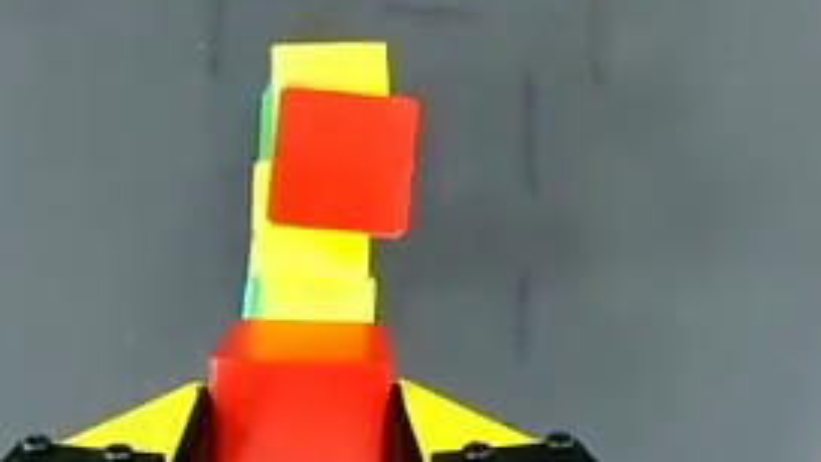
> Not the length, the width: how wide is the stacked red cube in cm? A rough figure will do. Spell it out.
Three centimetres
